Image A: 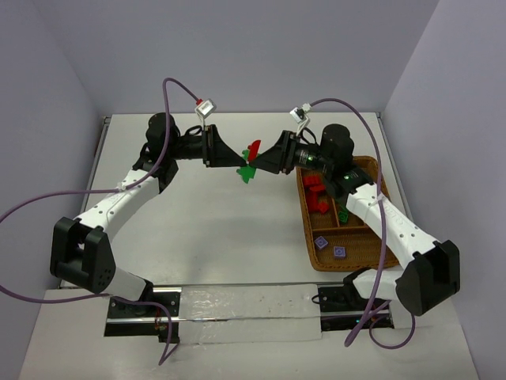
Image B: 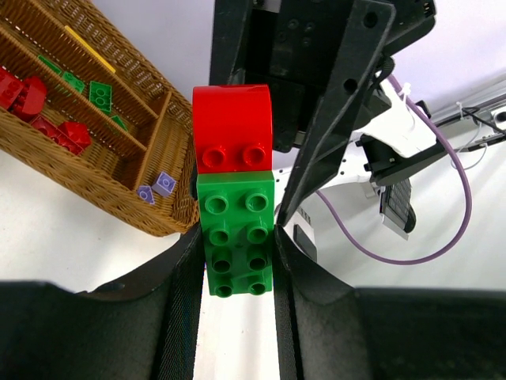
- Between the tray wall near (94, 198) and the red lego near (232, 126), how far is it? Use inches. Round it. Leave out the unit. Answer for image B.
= 15
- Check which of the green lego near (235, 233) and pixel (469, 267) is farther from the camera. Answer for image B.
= pixel (469, 267)
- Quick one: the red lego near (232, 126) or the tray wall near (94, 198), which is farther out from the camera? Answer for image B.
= tray wall
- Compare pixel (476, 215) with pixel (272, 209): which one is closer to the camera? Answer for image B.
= pixel (272, 209)
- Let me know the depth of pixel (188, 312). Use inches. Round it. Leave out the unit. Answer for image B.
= 4
